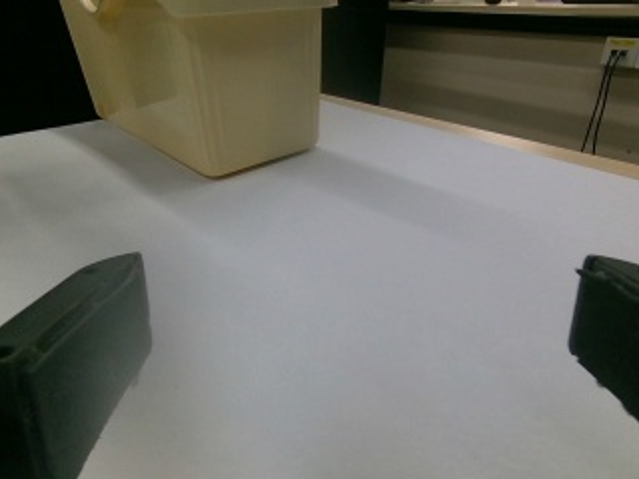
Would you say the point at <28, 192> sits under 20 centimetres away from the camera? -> Nope
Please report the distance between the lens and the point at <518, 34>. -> 154.7 centimetres
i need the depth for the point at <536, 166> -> 39.4 centimetres
